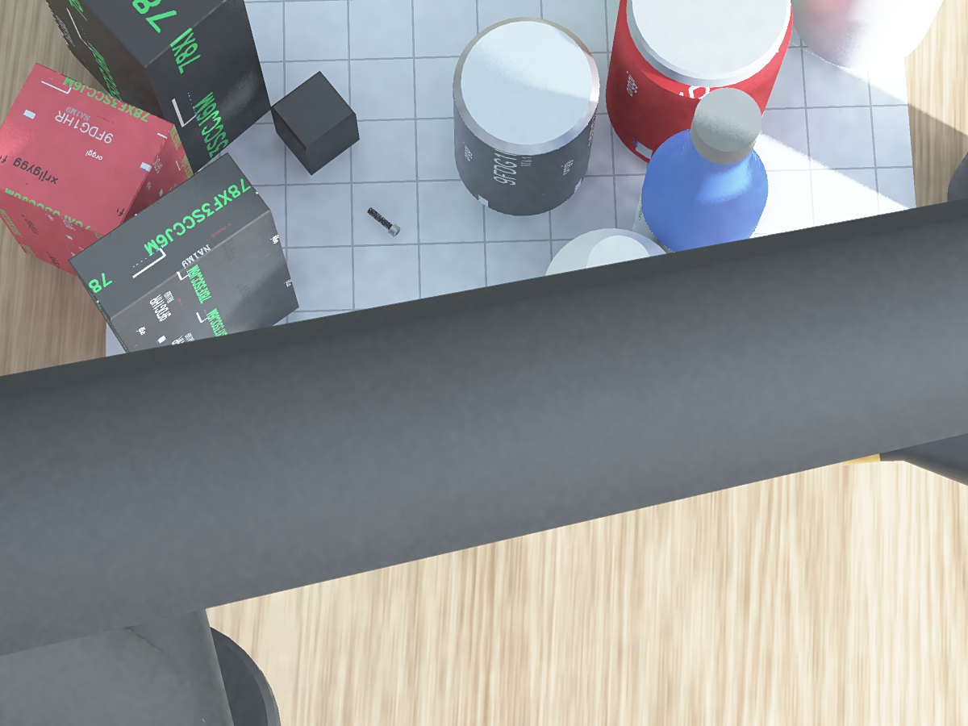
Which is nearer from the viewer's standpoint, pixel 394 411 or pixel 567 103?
pixel 394 411

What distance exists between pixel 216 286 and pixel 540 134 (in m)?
0.178

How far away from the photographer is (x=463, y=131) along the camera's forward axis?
44.37 inches

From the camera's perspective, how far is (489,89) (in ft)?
3.644

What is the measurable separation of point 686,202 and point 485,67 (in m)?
0.140

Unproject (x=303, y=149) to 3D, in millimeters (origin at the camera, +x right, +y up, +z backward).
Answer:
(-96, 113, -1177)

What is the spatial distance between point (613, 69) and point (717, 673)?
0.320 metres

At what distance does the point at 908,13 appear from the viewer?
1157 millimetres

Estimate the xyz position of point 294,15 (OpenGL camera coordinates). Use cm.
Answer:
(-10.6, 19.4, -123.7)

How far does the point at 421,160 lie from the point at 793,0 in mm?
224

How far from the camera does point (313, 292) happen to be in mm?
1199

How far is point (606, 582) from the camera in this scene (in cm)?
116.3

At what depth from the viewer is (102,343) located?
119.2cm

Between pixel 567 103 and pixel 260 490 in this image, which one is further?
pixel 567 103

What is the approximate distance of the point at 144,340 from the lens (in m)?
1.075

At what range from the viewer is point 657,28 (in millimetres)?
1088

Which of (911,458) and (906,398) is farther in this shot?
(911,458)
